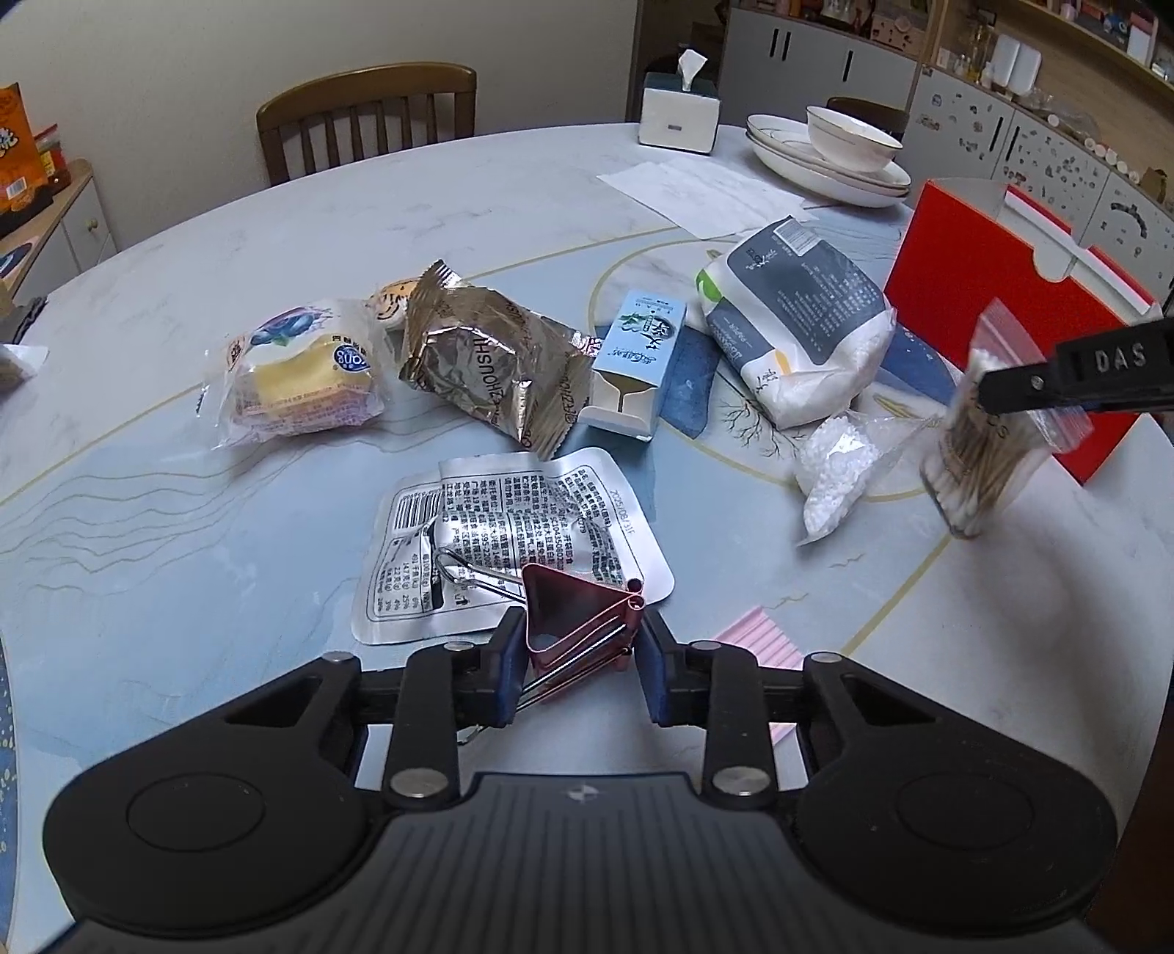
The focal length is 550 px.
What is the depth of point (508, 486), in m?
0.199
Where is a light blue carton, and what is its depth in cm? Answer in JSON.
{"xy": [633, 362], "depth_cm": 22.8}
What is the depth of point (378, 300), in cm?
25.6
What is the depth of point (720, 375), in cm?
28.0
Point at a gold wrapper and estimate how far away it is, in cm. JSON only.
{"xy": [515, 369], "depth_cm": 21.5}
